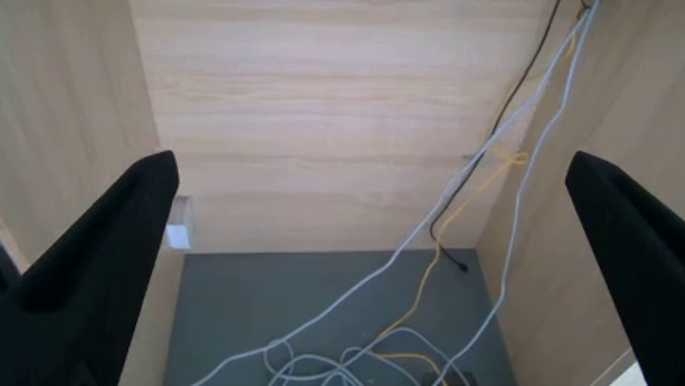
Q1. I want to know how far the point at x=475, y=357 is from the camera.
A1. around 115.8 cm

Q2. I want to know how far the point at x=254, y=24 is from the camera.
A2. around 84.2 cm

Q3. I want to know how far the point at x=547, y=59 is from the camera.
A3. around 94.0 cm

